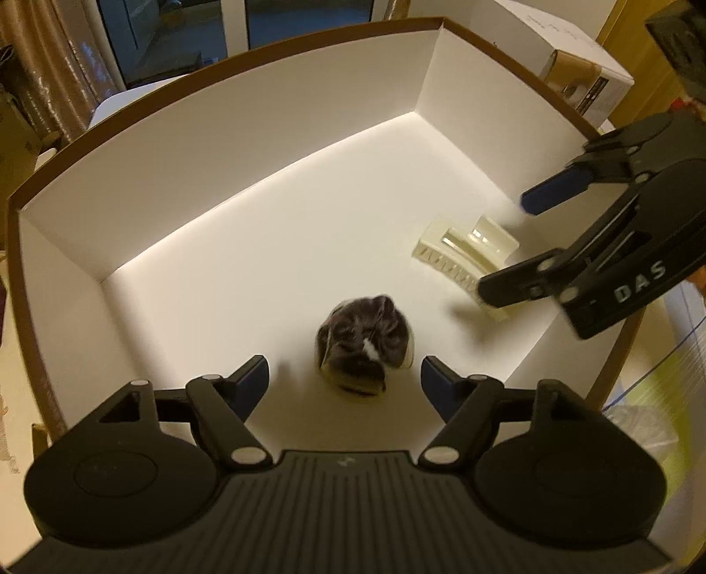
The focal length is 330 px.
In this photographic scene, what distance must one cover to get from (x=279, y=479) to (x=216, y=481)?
0.012m

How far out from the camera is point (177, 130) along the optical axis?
0.507ft

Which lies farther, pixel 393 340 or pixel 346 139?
pixel 346 139

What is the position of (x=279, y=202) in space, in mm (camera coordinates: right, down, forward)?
(-50, -60, 239)

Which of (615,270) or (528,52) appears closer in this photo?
(615,270)

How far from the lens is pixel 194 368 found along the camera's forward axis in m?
0.188

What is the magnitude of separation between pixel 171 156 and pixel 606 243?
0.227 meters

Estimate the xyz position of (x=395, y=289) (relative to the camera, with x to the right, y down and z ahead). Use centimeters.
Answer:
(3.4, 0.5, 22.4)

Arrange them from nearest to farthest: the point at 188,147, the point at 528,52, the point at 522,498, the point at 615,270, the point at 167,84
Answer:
the point at 522,498
the point at 615,270
the point at 167,84
the point at 188,147
the point at 528,52

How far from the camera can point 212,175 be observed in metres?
0.203

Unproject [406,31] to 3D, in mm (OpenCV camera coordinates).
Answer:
(46, -190, 193)

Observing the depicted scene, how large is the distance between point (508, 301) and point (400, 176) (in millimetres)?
147

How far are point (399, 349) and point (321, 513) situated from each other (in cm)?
14.1

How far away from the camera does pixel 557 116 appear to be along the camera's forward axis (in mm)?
181

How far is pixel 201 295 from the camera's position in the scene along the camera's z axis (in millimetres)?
206

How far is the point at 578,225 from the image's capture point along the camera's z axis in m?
0.218

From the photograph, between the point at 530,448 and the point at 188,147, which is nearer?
the point at 530,448

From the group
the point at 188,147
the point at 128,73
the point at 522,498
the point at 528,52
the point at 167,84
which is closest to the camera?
the point at 522,498

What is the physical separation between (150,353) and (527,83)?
0.329 meters

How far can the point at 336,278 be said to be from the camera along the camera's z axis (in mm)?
222

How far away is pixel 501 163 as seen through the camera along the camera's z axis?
0.832 ft

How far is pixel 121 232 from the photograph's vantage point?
18.0cm

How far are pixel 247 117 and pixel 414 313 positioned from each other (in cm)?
16.9
